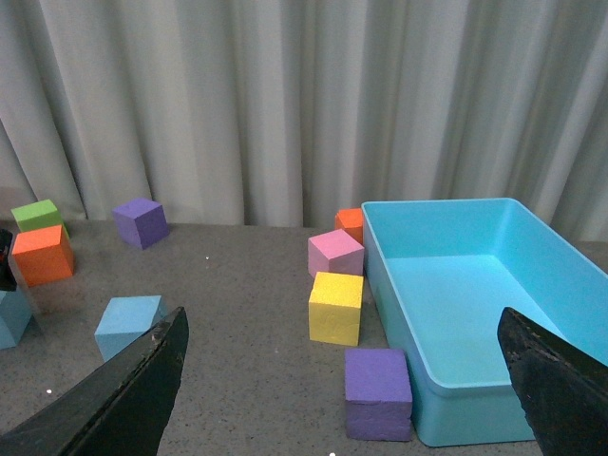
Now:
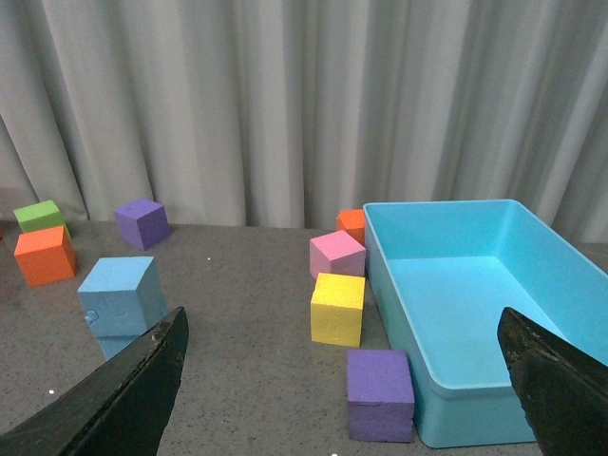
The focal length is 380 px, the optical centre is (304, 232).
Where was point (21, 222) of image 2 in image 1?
[19, 221]
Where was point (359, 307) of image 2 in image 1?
[357, 306]
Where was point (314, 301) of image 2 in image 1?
[313, 300]
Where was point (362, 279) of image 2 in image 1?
[360, 278]
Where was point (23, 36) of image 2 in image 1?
[20, 35]
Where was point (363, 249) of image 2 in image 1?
[361, 248]
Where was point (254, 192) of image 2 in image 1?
[252, 191]
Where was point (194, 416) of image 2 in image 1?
[192, 415]
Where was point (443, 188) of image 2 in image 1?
[442, 187]
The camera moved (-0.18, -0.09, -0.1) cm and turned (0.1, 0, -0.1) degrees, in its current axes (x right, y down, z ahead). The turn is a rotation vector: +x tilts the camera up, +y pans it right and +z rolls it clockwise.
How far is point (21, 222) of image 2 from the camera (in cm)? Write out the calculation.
In image 1: (19, 221)
Lens distortion: small
Corrected for the turn = (19, 221) rotated by (-0.1, 0, 0.1) degrees = (19, 221)
Parallax in x = 19 − 21 = -2 px, too small to triangulate
Depth ≈ 62.2 cm
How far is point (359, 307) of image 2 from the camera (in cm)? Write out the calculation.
In image 1: (357, 306)
Lens distortion: small
Corrected for the turn = (357, 306) rotated by (-0.1, 0, 0.1) degrees = (357, 307)
Parallax in x = 357 − 359 = -2 px, too small to triangulate
Depth ≈ 42.7 cm
